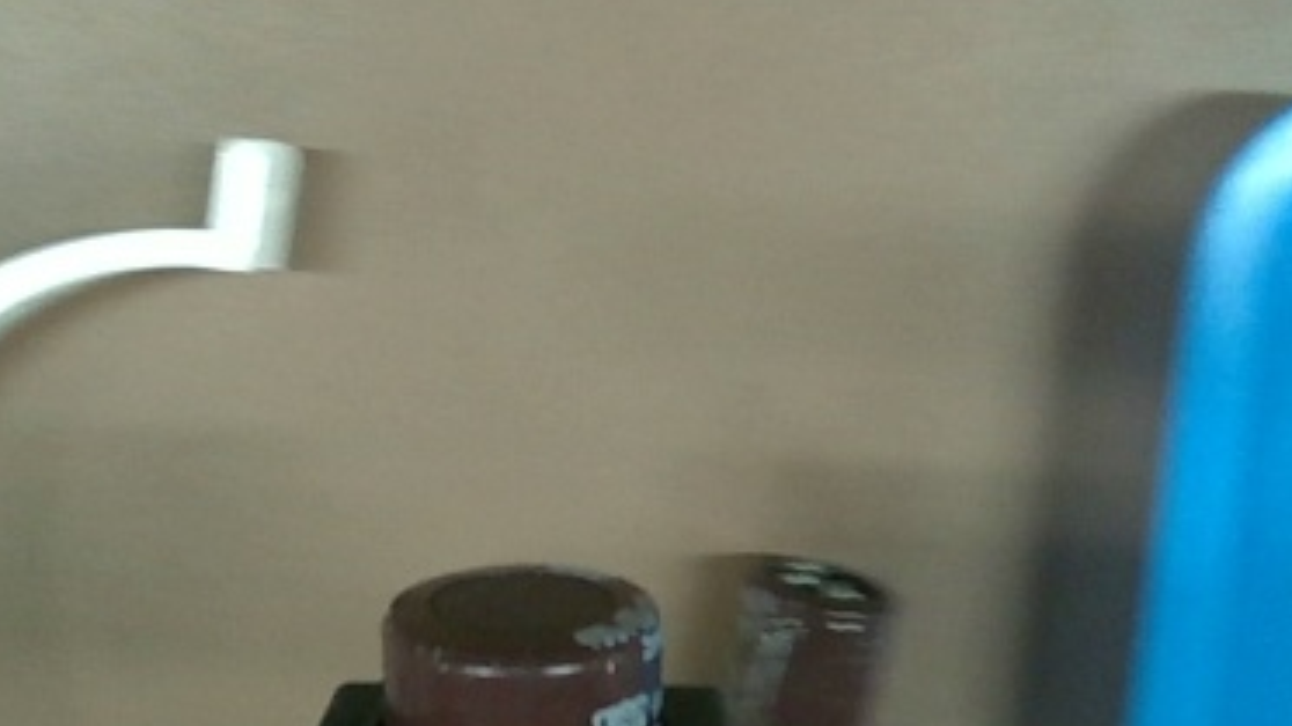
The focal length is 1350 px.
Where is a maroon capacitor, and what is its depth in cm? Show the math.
Location: (810, 616)
Opposite edges: (732, 680), (873, 700)
Span in pixels = √((873 - 732)² + (700 - 680)²) = 142 px
Actual span ≈ 2.8 cm
Depth = focal length · actual span / span in pixels = 1350 · 2.8 / 142 = 26.6 cm
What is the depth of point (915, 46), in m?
0.276
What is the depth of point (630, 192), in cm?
27.9
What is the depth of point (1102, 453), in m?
0.287
